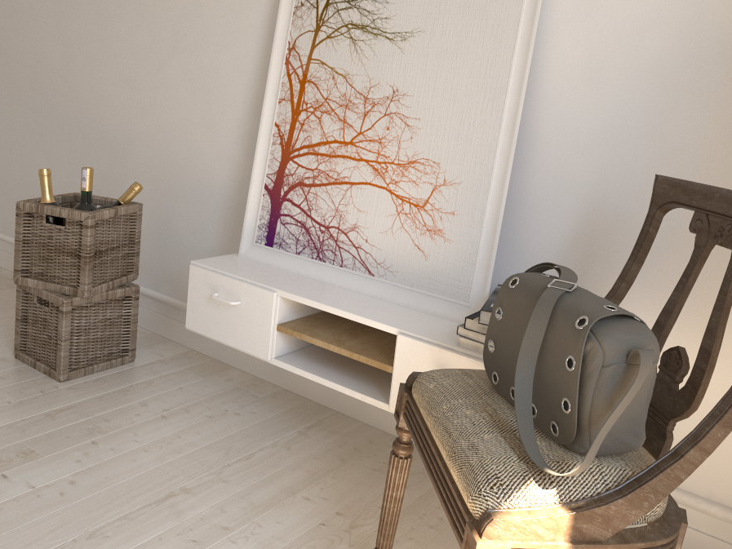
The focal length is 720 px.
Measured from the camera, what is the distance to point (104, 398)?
2.24 m

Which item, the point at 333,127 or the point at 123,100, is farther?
the point at 123,100

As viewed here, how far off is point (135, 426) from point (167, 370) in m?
0.40

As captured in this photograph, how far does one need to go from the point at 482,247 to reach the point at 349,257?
41 cm

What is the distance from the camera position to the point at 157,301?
2775mm

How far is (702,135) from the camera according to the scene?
1.57m

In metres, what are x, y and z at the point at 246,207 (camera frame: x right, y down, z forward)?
(-0.37, -0.21, 2.24)

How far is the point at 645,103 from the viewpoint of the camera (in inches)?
64.2

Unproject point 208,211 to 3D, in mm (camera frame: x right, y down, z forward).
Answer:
(-558, -223, 2555)

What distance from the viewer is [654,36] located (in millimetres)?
1594

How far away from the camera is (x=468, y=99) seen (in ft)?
5.89

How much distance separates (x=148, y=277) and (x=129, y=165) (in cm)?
44

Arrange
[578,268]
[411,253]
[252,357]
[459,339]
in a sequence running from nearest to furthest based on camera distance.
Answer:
[459,339]
[578,268]
[411,253]
[252,357]

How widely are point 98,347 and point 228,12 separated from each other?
3.89 feet

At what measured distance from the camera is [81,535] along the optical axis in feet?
5.29

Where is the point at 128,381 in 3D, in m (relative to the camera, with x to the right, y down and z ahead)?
(-0.76, 0.34, 2.37)

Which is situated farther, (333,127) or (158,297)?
(158,297)

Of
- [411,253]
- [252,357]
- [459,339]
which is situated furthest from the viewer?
[252,357]

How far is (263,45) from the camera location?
2296 millimetres

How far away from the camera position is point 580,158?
5.71ft

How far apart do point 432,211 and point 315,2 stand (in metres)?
0.75

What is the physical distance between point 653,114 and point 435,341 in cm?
73

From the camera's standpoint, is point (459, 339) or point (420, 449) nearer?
point (420, 449)
